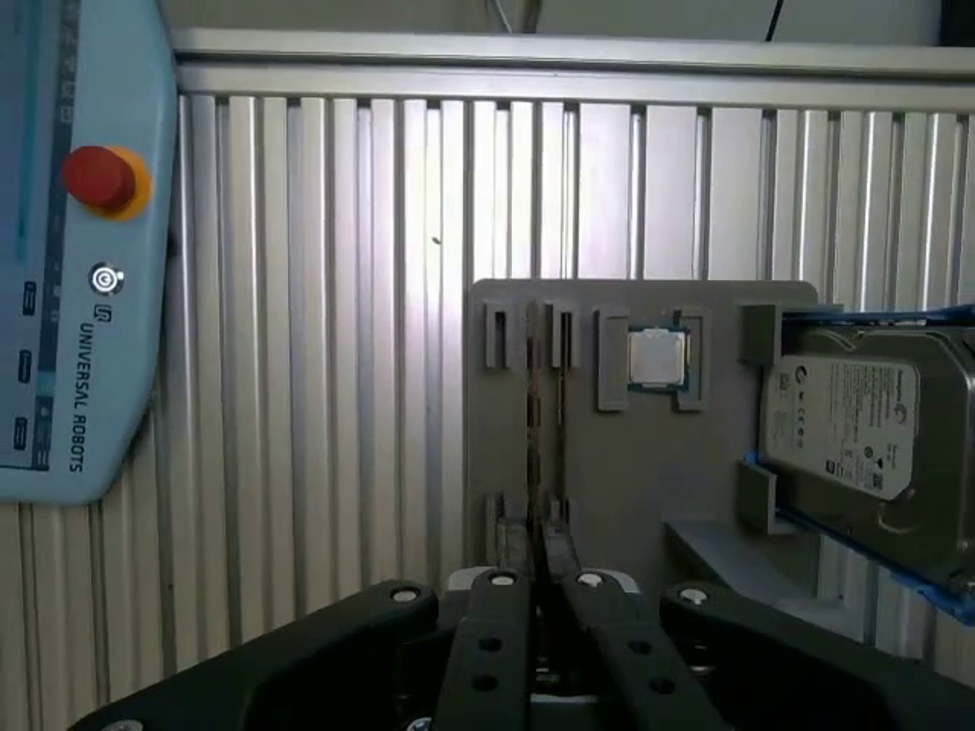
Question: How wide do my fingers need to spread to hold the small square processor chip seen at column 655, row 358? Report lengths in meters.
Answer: Just about 0.031 m.

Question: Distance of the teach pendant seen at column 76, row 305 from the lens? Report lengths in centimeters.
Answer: The depth is 31.2 cm.

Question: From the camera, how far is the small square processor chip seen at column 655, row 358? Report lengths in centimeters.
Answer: Somewhere near 34.3 cm.

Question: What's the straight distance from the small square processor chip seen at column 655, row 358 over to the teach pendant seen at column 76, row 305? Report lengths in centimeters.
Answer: Close to 31.4 cm.

